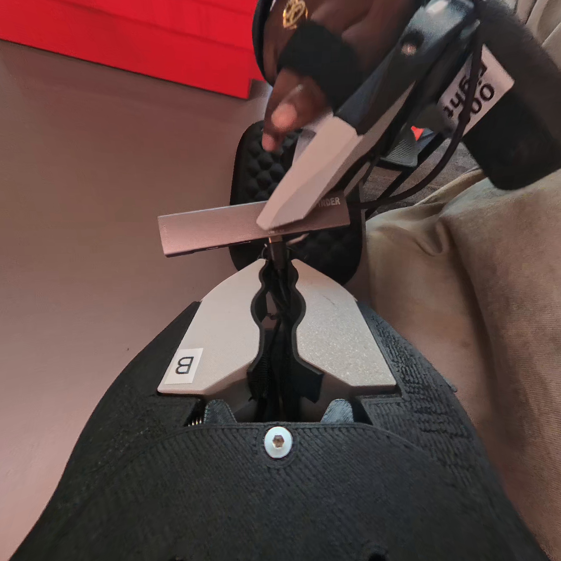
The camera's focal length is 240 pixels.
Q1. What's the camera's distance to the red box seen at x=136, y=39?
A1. The camera is 0.221 meters from the red box seen at x=136, y=39.

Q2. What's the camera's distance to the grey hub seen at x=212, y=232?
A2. The camera is 0.123 meters from the grey hub seen at x=212, y=232.

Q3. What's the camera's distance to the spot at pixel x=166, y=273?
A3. The camera is 0.199 meters from the spot at pixel x=166, y=273.

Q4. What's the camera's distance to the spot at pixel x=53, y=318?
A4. The camera is 0.175 meters from the spot at pixel x=53, y=318.

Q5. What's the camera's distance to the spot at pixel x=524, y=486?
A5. The camera is 0.139 meters from the spot at pixel x=524, y=486.

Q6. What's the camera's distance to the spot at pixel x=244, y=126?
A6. The camera is 0.259 meters from the spot at pixel x=244, y=126.

